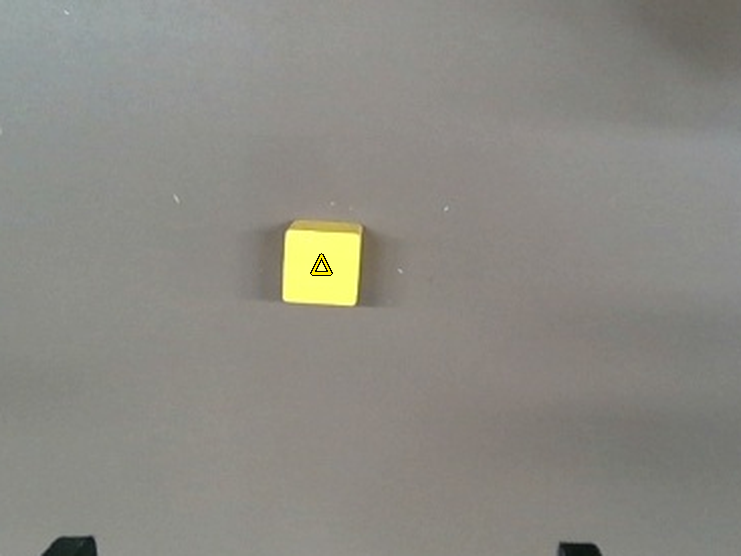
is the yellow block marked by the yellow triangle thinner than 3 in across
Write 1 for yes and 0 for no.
1
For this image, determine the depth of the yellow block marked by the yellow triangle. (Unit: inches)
20.4 in
